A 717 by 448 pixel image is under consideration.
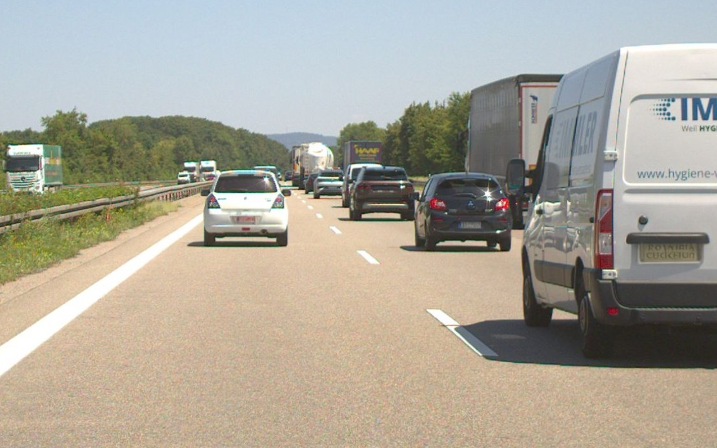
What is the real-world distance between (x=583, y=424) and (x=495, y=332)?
673cm

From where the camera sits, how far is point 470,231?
40.9 m

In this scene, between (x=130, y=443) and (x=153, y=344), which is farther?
(x=153, y=344)

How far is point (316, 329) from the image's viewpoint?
2021 cm

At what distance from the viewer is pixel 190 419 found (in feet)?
42.9

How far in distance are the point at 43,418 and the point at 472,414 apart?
2568mm

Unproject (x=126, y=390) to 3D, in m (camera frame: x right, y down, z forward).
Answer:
(-1.53, 1.10, 14.61)

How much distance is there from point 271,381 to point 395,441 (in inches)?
131

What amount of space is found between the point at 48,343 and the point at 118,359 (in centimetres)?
192

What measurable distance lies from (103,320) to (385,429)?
8911 mm

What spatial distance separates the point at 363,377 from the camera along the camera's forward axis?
51.6ft

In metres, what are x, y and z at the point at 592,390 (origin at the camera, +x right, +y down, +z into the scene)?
(1.57, 1.11, 14.97)

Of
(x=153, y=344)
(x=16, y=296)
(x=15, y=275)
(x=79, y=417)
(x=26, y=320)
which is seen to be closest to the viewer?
(x=79, y=417)

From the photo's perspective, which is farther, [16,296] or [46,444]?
[16,296]

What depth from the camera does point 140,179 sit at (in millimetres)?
71694

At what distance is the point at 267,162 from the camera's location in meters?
42.4

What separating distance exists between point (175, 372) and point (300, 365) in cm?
112

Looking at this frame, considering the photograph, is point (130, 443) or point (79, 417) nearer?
point (130, 443)

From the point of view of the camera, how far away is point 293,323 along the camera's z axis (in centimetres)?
2059

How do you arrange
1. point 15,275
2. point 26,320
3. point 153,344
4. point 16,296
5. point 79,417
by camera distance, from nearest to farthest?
point 79,417, point 153,344, point 26,320, point 16,296, point 15,275

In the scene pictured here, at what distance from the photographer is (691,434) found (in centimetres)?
1251

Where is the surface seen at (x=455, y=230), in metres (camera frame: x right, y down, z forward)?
(1.78, 0.13, 40.66)

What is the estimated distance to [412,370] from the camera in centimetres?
1626
